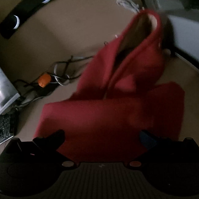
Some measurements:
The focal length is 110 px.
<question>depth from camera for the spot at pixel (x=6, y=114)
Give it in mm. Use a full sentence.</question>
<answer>Judging by eye, the spot at pixel (x=6, y=114) is 388 mm from the camera.</answer>
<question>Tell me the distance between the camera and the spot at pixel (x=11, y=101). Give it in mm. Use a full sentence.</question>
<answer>Looking through the camera, the spot at pixel (x=11, y=101) is about 337 mm away.</answer>
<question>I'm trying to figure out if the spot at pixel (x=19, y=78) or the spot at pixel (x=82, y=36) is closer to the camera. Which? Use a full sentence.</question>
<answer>The spot at pixel (x=19, y=78) and the spot at pixel (x=82, y=36) differ in depth, and the closer of them is the spot at pixel (x=82, y=36).</answer>
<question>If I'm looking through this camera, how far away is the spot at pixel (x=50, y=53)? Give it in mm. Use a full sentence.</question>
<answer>The distance from the camera to the spot at pixel (x=50, y=53) is 362 mm.</answer>
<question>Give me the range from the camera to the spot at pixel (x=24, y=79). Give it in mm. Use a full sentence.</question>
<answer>From the lens, the spot at pixel (x=24, y=79) is about 405 mm away.</answer>
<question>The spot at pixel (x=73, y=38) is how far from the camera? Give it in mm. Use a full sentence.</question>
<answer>The spot at pixel (x=73, y=38) appears at a camera distance of 342 mm.</answer>
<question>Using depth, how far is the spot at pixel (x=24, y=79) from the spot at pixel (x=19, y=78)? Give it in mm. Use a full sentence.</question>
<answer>Going straight from the spot at pixel (x=24, y=79) to the spot at pixel (x=19, y=78) covers 25 mm.</answer>
